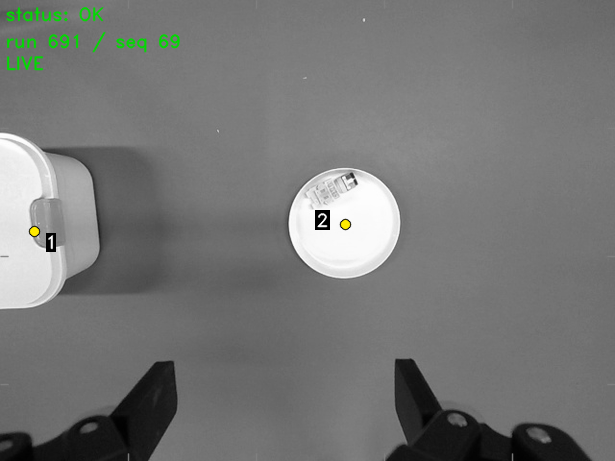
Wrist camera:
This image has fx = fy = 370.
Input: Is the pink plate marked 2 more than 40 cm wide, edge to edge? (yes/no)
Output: No.
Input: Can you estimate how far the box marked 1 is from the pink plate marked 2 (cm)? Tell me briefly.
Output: Somewhere around 45.1 cm.
